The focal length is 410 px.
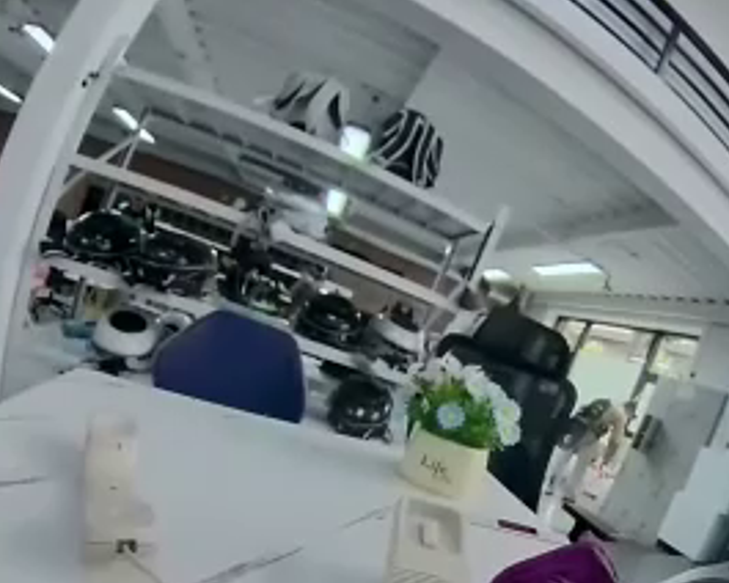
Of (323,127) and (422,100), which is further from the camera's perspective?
(422,100)

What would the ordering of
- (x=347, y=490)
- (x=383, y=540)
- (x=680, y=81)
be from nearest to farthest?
(x=383, y=540), (x=347, y=490), (x=680, y=81)

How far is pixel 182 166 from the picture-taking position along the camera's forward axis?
251.19 inches

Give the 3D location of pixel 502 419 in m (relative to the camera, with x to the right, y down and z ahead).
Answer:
(0.172, 0.162, 0.497)

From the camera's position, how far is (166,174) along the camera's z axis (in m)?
6.31

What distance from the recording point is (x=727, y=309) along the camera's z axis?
3172mm

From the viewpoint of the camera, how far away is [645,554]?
7.612 feet

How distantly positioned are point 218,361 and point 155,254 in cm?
86.9

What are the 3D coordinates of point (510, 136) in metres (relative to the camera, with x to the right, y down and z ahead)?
(0.998, -1.188, 2.992)

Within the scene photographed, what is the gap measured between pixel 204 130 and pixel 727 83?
341.7 centimetres

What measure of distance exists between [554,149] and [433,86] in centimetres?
95.1

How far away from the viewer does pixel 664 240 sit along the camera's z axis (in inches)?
117.50

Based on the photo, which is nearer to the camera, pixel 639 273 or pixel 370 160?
pixel 370 160

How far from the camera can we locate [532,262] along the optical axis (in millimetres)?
4628

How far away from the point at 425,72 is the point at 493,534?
2.81 meters

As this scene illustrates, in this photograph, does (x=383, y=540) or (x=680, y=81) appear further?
(x=680, y=81)

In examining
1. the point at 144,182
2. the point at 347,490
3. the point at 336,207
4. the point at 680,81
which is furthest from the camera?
the point at 336,207

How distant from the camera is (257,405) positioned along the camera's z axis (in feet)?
3.92

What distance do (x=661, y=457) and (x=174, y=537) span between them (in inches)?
164.97

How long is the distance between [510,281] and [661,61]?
326.5cm

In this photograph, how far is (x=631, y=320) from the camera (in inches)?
167.94

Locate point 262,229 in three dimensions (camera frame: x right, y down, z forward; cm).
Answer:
(-42.4, -26.1, 186.4)

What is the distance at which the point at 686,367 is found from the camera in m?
3.48
